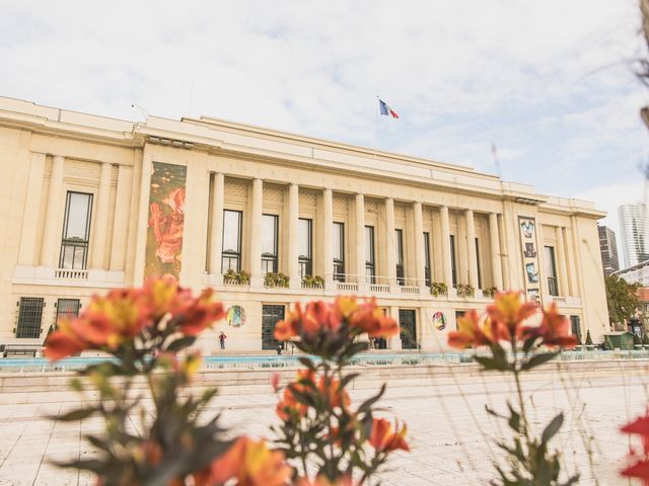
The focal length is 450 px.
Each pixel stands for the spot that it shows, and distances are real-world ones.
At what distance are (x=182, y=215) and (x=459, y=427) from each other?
23.1 m

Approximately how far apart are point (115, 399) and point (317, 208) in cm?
3321

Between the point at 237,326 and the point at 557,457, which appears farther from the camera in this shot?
the point at 237,326

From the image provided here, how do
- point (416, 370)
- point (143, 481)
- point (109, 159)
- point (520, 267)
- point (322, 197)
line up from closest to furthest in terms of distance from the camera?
1. point (143, 481)
2. point (416, 370)
3. point (109, 159)
4. point (322, 197)
5. point (520, 267)

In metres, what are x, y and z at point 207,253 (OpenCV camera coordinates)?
(-7.86, 0.71, 29.89)

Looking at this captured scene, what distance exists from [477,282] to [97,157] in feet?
97.8

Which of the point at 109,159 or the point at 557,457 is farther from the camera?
the point at 109,159

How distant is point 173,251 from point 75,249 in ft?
19.3

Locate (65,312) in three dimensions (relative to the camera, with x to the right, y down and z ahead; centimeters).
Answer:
(-1440, 386, 2473)

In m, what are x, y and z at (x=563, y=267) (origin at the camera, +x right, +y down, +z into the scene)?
(22.80, 2.37, 42.50)

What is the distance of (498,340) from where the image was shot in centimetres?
156

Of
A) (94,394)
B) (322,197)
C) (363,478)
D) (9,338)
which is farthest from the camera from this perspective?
(322,197)

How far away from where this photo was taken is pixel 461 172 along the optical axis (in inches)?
1642

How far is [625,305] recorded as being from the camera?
1863 inches

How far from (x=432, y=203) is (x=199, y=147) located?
19.0 m

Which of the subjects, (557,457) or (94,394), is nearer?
(557,457)

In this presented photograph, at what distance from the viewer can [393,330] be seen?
68.2 inches

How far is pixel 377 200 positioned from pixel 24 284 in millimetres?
24289

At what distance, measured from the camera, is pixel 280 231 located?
32.6 metres

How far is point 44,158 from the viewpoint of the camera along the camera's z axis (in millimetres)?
26062

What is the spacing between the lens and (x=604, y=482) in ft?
15.0

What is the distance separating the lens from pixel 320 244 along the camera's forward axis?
33031mm

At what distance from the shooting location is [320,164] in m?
32.6
